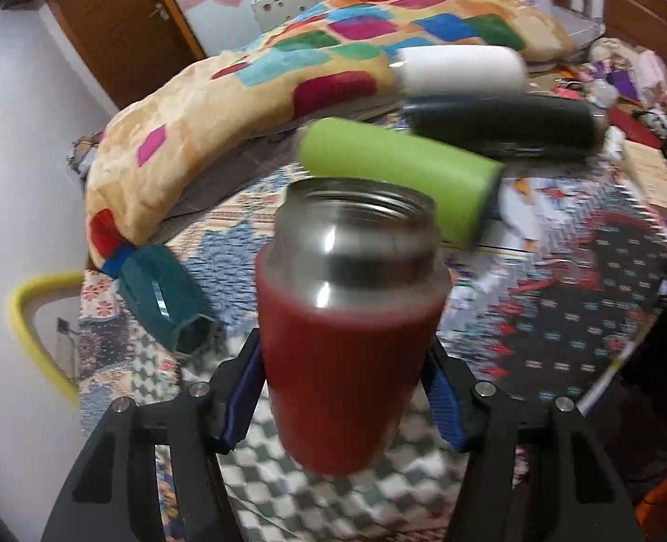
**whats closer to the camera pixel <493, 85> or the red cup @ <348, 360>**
red cup @ <348, 360>

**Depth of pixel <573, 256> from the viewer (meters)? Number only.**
0.16

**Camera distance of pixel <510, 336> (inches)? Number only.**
6

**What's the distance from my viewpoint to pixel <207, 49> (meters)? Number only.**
1.35

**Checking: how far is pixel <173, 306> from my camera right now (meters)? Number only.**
0.19

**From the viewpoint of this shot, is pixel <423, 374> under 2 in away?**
Nope.

